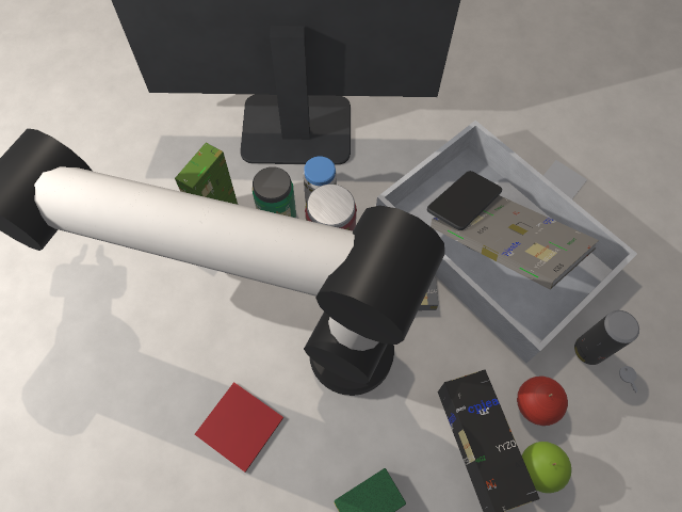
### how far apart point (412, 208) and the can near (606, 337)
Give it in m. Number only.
0.414

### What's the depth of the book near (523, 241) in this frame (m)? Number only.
0.992

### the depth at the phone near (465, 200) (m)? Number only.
1.056

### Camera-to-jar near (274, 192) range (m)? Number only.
1.017

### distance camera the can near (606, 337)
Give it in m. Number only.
0.913

